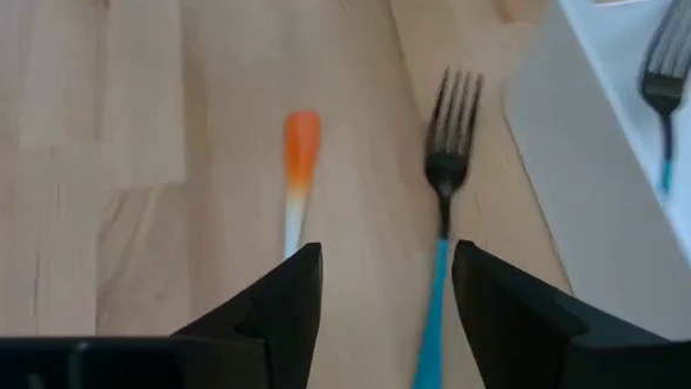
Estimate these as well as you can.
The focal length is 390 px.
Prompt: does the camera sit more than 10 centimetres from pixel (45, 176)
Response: yes

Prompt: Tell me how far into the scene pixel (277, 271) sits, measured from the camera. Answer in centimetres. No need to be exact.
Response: 8

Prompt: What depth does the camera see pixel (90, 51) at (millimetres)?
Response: 242

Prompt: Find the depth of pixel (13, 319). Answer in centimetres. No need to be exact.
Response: 19

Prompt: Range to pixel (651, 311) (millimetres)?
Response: 145

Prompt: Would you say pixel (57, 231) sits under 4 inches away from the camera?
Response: no

